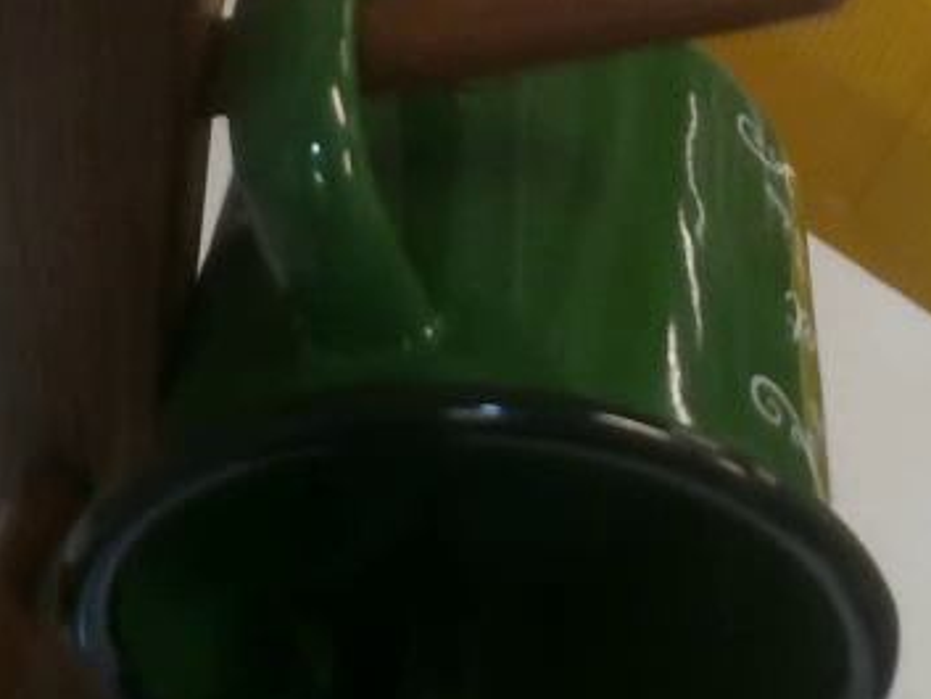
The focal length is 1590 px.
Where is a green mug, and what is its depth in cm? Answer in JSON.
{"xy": [557, 360], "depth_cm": 15.9}
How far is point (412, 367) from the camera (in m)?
0.157
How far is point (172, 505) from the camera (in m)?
0.163
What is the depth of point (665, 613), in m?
0.208
